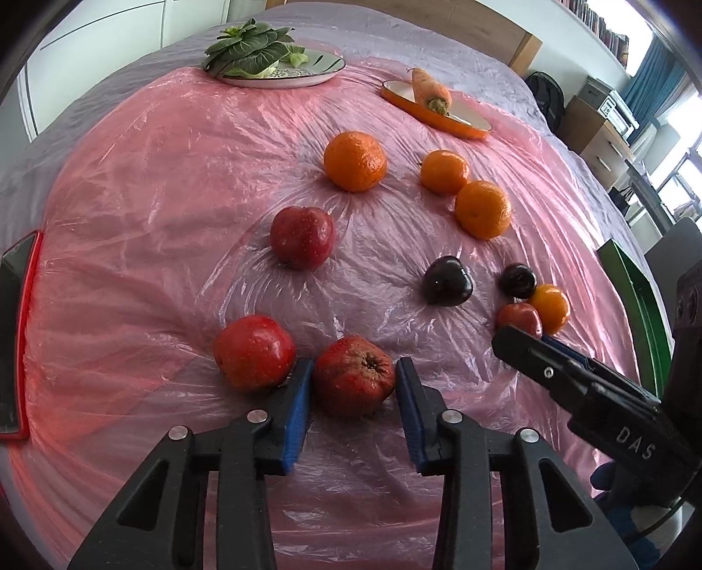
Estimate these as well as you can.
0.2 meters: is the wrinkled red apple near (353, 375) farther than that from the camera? No.
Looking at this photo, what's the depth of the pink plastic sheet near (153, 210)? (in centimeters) Around 11.6 centimeters.
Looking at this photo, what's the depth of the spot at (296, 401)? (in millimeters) Around 86 millimeters.
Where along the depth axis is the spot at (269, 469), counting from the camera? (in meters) Around 0.064 meters.
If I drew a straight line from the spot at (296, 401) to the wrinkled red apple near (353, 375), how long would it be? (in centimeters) Around 2.3 centimeters.
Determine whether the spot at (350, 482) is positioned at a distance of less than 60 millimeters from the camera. No.
